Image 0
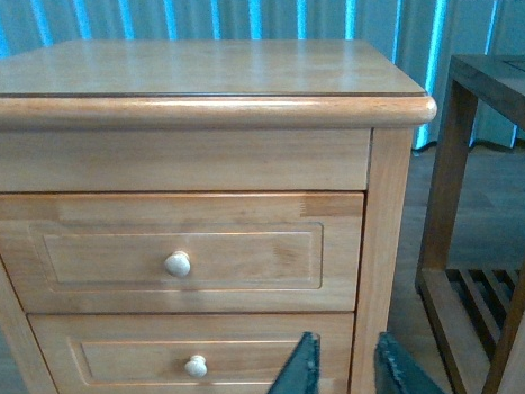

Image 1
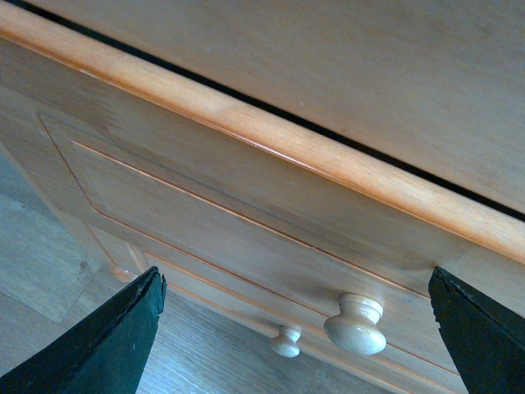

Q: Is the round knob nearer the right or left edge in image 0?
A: left
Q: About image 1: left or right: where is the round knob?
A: right
